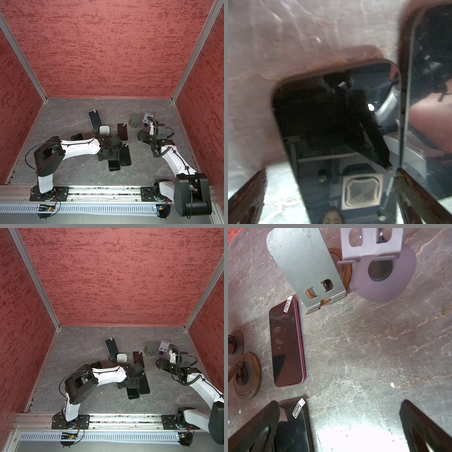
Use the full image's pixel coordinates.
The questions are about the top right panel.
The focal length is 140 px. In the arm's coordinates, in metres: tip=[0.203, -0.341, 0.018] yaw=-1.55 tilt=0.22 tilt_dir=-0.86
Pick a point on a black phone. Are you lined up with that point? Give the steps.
Black phone: at (338, 134)
Spot straight below the gripper: (328, 175)
Error right in the image ≈ 0.006 m
Error up in the image ≈ 0.030 m
Image right, in the arm's axes = (cos(yaw), sin(yaw)) = (cos(-1.55), sin(-1.55)) = (0.021, -1.000)
Image up, in the arm's axes = (-sin(yaw), cos(yaw)) = (1.000, 0.021)
Move = error right × image right + error up × image up = 0.006 × (0.021, -1.000) + 0.030 × (1.000, 0.021) = (0.030, -0.005) m
Target = tip + move = (0.203, -0.341) + (0.030, -0.005) = (0.233, -0.346) m
Distance to move = √(0.030² + (-0.005)²) = 0.030 m
Lined up (within 0.02 m)? 0.030 ≥ 0.02, so no
